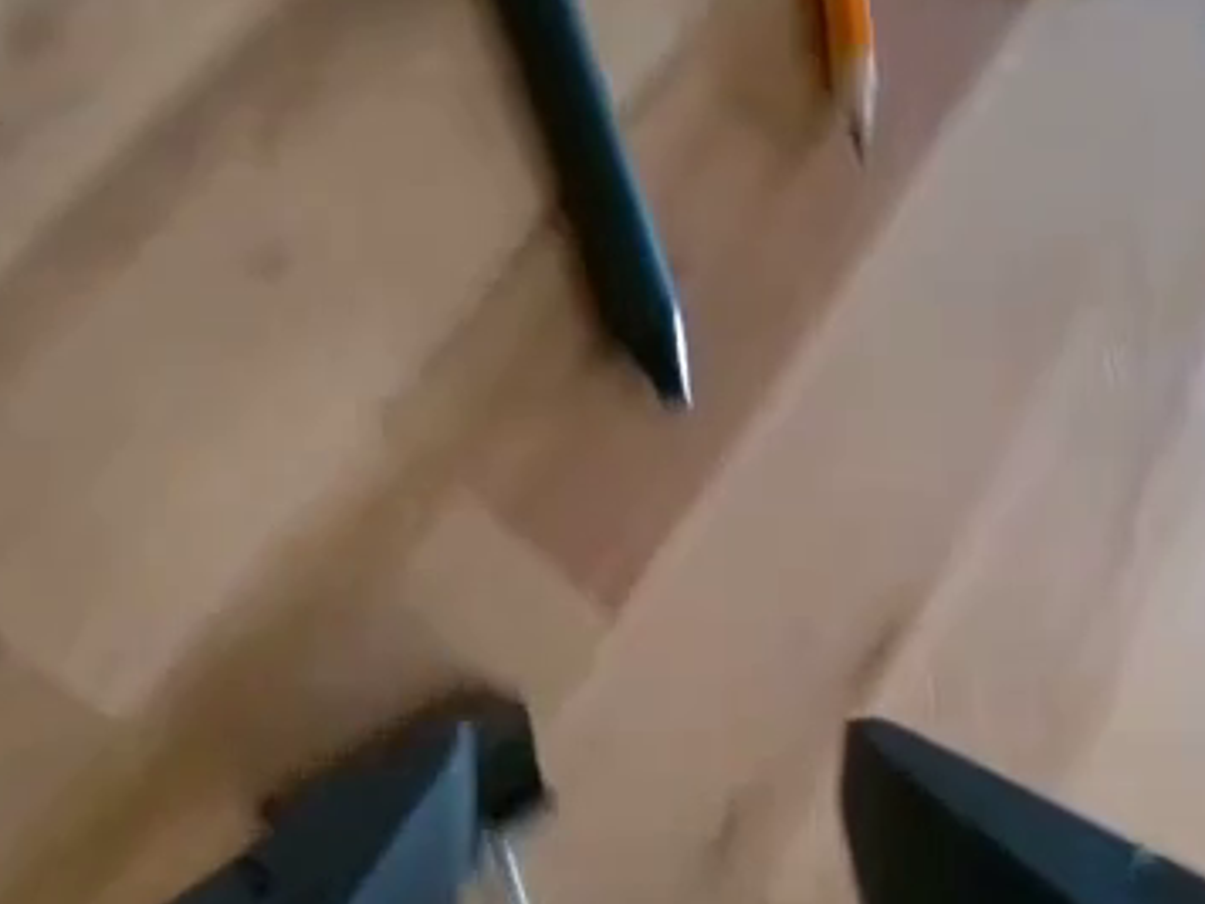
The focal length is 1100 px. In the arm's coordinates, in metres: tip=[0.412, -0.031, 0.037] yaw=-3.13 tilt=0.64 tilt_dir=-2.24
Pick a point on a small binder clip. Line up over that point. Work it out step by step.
Small binder clip: at (502, 777)
Where the gripper would land: (507, 744)
Offset right in the image ~ -0.001 m
Offset up in the image ~ -0.004 m
Image right, in the arm's axes = (cos(yaw), sin(yaw)) = (cos(-3.13), sin(-3.13)) = (-1.000, -0.012)
Image up, in the arm's axes = (-sin(yaw), cos(yaw)) = (0.012, -1.000)
Move = offset right * image right + offset up * image up = -0.001 * (-1.000, -0.012) + (-0.004) * (0.012, -1.000) = (0.001, 0.004) m
Target = tip + move = (0.412, -0.031) + (0.001, 0.004) = (0.413, -0.027) m
Length of the move = sqrt(0.001**2 + 0.004**2) = 0.004 m
Lined up already (within 0.02 m)? 0.004 < 0.02, so yes
